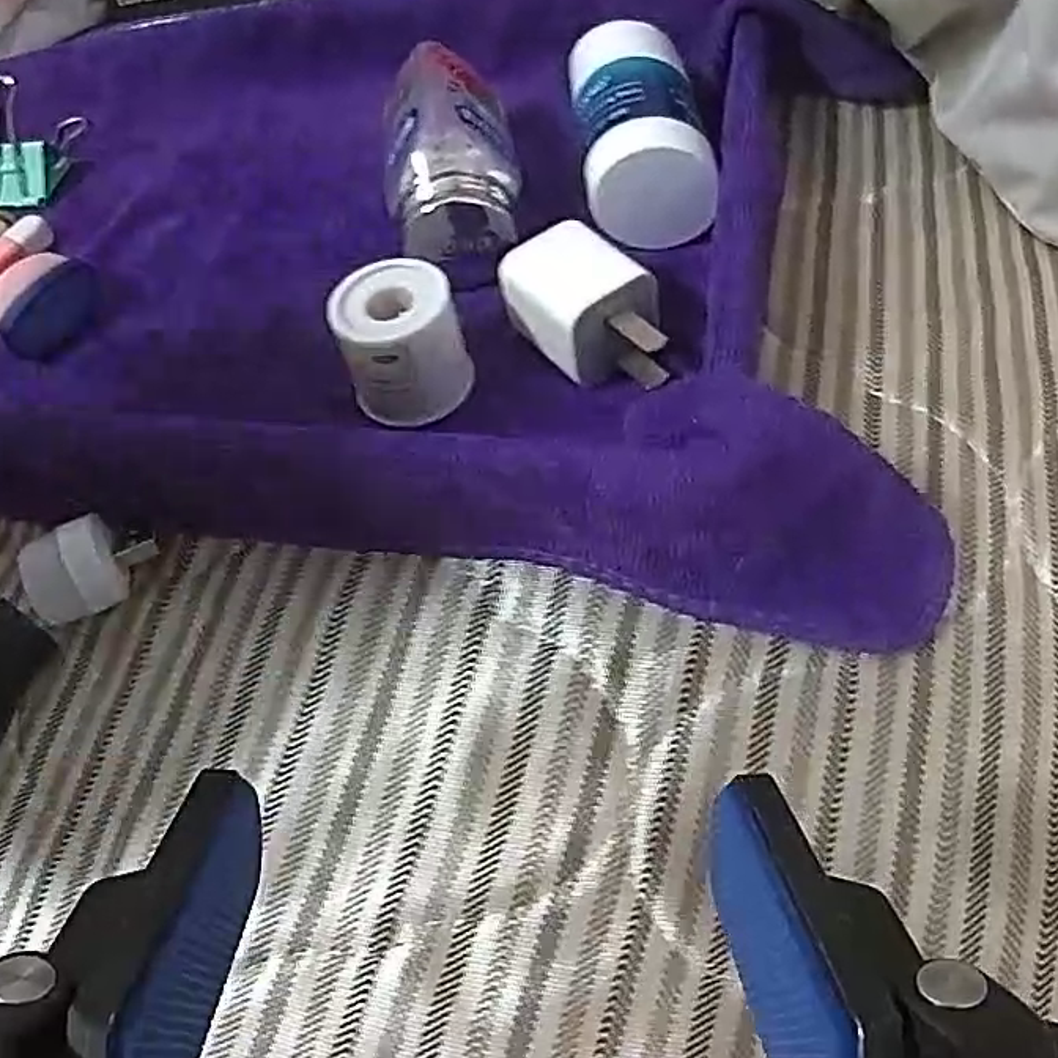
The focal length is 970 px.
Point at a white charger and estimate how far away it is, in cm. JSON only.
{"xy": [586, 301], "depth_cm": 21.4}
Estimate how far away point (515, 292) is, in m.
0.228
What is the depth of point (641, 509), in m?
0.180
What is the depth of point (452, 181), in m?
0.243
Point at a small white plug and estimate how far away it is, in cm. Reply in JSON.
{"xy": [74, 572], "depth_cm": 21.6}
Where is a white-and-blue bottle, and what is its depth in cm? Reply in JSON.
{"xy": [641, 136], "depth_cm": 23.2}
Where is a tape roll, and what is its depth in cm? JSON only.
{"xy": [400, 325], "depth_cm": 21.6}
